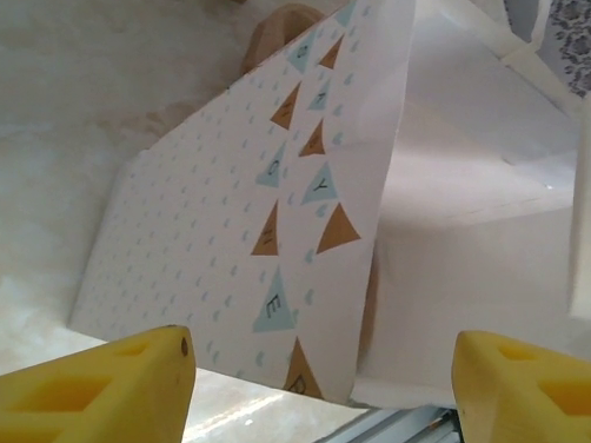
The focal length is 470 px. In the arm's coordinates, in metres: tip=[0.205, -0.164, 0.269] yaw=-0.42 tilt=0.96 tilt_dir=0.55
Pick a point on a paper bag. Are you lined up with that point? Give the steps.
Paper bag: at (392, 119)
Spot straight below the gripper: (314, 350)
Error right in the picture ≈ 0.009 m
Error up in the picture ≈ 0.050 m
Picture right, in the arm's axes = (cos(yaw), sin(yaw)) = (cos(-0.42), sin(-0.42)) = (0.913, -0.408)
Picture up, in the arm's axes = (-sin(yaw), cos(yaw)) = (0.408, 0.913)
Move = error right · picture right + error up · picture up = 0.009 · (0.913, -0.408) + 0.050 · (0.408, 0.913) = (0.029, 0.042) m
New position = tip + move = (0.205, -0.164) + (0.029, 0.042) = (0.234, -0.122) m
Length of the move = √(0.029² + 0.042²) = 0.051 m
Lined up (within 0.02 m)? 0.051 ≥ 0.02, so no
